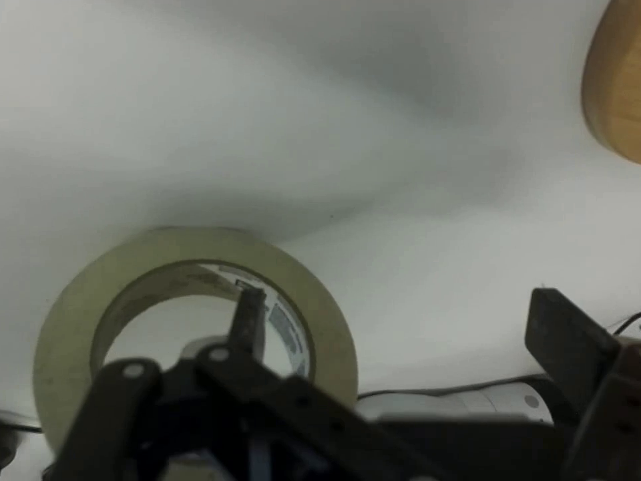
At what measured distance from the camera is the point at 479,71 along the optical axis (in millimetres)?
181

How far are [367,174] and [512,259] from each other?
14.4 centimetres

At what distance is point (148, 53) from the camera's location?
0.479 ft

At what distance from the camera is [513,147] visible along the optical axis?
0.221m

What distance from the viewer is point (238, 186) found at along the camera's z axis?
201 millimetres

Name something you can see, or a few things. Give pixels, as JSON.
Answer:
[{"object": "tape", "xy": [64, 348]}]

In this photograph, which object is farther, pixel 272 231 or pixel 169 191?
pixel 272 231

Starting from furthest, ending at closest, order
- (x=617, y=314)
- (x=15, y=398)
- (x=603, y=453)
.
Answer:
(x=617, y=314) > (x=15, y=398) > (x=603, y=453)

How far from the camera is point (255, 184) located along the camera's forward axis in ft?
0.662

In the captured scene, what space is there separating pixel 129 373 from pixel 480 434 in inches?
2.85

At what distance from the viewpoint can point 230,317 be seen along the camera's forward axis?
288mm

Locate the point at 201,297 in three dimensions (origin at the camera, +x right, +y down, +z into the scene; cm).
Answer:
(-6.5, 3.1, 26.3)

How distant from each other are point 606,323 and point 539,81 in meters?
0.328

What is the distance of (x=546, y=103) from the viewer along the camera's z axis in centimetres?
20.3

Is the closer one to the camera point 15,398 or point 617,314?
point 15,398

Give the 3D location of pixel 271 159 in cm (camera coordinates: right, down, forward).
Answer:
(-2.0, -3.2, 19.3)

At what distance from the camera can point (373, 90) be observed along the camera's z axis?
6.96 inches
